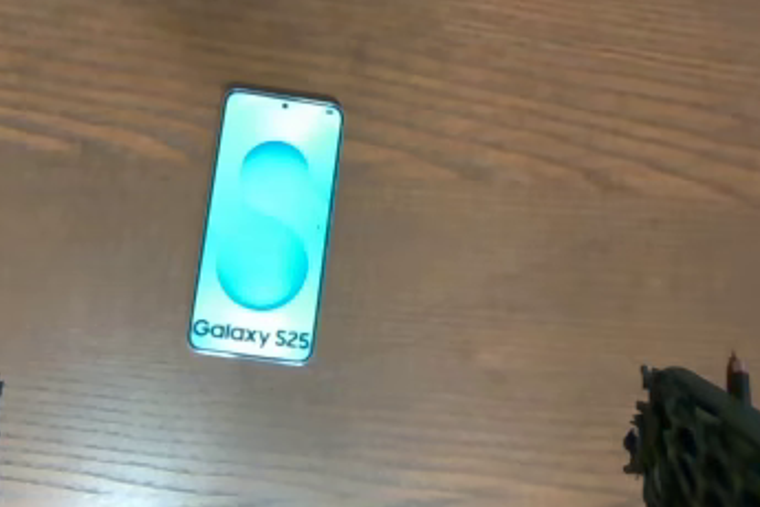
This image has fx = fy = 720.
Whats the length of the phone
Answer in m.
0.145 m.
